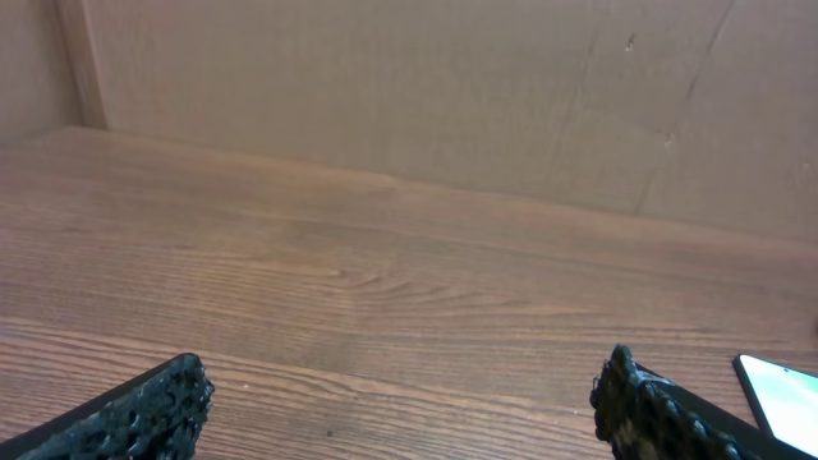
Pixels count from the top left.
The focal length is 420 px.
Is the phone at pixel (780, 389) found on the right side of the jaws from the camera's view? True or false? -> True.
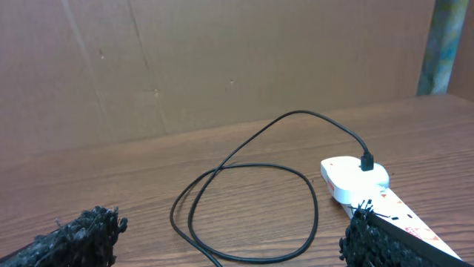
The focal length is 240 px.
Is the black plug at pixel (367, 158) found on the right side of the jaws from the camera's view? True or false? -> True.
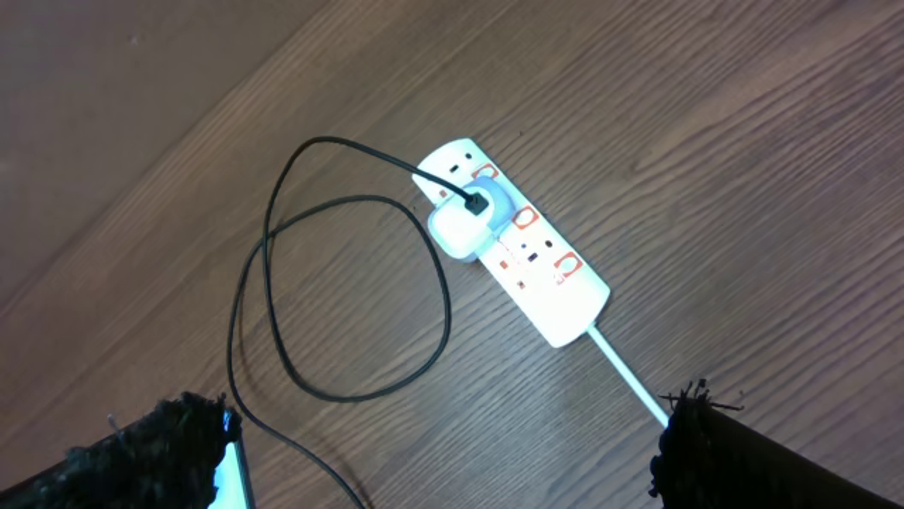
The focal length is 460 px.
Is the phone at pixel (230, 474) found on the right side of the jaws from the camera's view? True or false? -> False.
